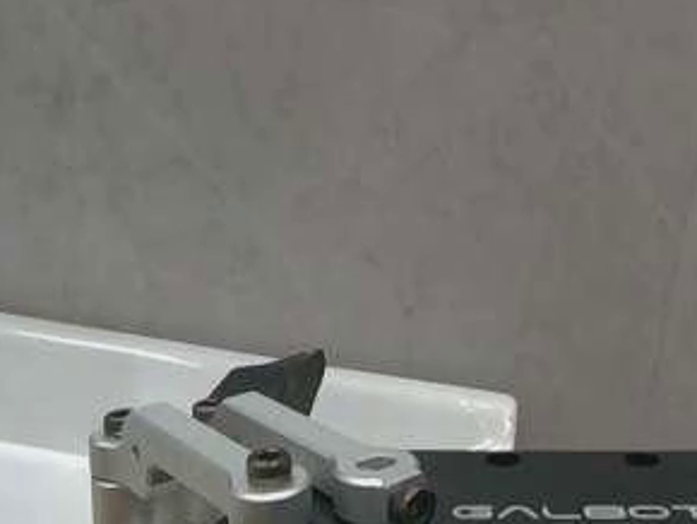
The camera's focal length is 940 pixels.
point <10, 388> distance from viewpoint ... 586 millimetres
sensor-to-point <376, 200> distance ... 565 millimetres
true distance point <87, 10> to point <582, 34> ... 286 millimetres
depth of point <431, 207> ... 562 millimetres
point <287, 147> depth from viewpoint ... 563 millimetres
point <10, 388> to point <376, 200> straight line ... 235 millimetres
